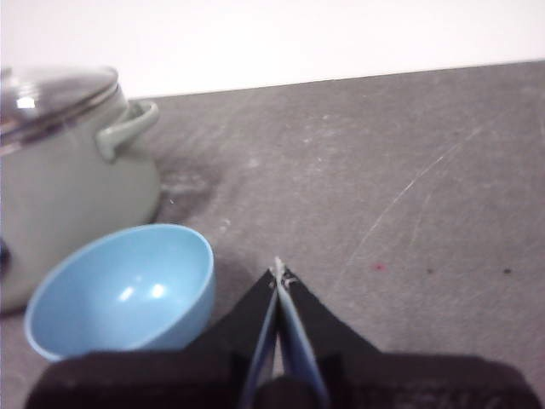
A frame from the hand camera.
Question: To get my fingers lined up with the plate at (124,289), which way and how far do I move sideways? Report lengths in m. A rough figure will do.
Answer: Left: 0.12 m

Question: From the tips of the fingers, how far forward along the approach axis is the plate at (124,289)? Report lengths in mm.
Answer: Approximately 139 mm

